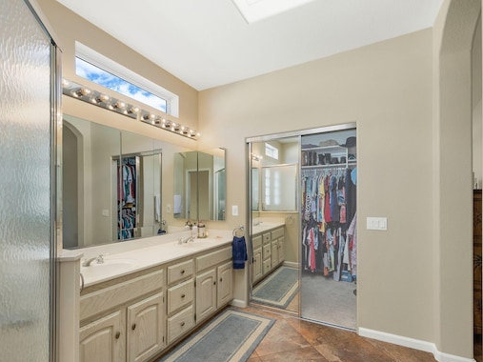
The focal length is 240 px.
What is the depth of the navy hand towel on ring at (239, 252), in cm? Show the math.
Edges: (239, 236), (239, 269)
Actual size ~ 38.7 cm
Apparent size = 269 - 236 = 33 px
Distance from the camera = focal length * actual size / apparent size = 240 * 38.7 / 33 = 281.5 cm
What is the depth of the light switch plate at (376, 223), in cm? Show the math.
Edges: (366, 223), (387, 223)
Actual size ~ 20.1 cm
Apparent size = 387 - 366 = 21 px
Distance from the camera = focal length * actual size / apparent size = 240 * 20.1 / 21 = 229.7 cm
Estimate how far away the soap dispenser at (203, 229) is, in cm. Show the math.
Edges: (202, 220), (202, 238)
Actual size ~ 22.3 cm
Apparent size = 238 - 220 = 18 px
Distance from the camera = focal length * actual size / apparent size = 240 * 22.3 / 18 = 297.3 cm
